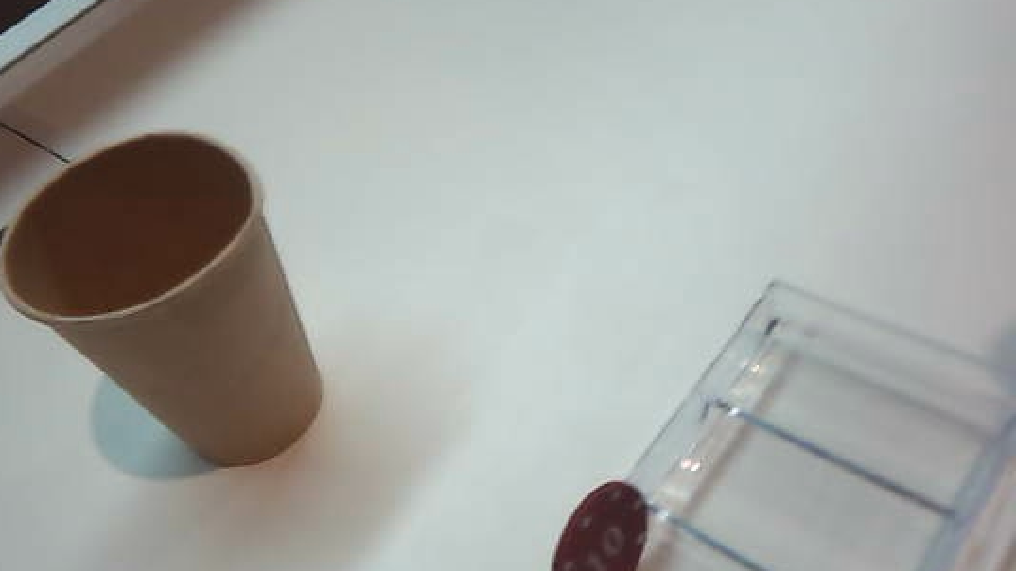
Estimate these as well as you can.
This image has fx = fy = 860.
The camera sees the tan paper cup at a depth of 219 mm.
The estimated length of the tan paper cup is 106 mm.
